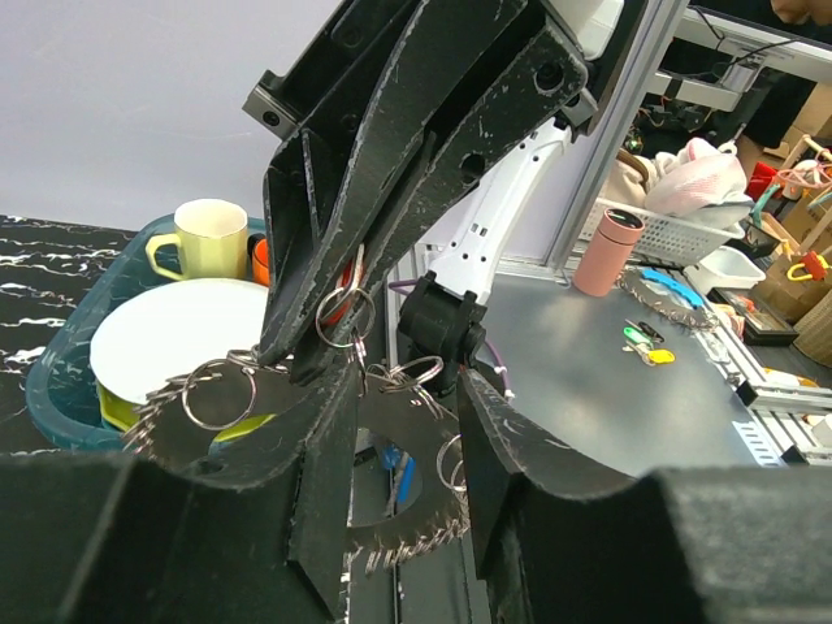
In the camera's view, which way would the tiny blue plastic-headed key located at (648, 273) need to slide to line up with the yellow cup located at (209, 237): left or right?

left

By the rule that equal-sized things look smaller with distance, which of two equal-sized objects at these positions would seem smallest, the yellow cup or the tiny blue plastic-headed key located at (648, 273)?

the tiny blue plastic-headed key

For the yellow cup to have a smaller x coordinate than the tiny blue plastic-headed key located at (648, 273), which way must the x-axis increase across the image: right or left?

right

